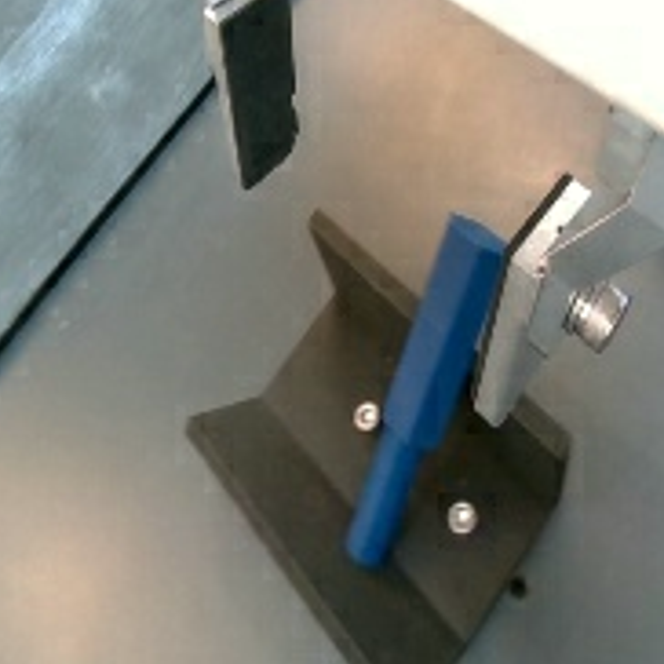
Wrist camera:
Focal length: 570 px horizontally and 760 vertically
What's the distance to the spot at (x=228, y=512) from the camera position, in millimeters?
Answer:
254
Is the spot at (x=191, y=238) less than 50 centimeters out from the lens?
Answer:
yes
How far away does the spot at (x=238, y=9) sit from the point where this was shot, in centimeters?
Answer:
14.0
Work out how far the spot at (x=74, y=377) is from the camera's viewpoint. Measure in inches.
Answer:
12.1
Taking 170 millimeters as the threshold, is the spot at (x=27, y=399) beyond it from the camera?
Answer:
yes
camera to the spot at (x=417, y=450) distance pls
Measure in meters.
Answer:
0.192
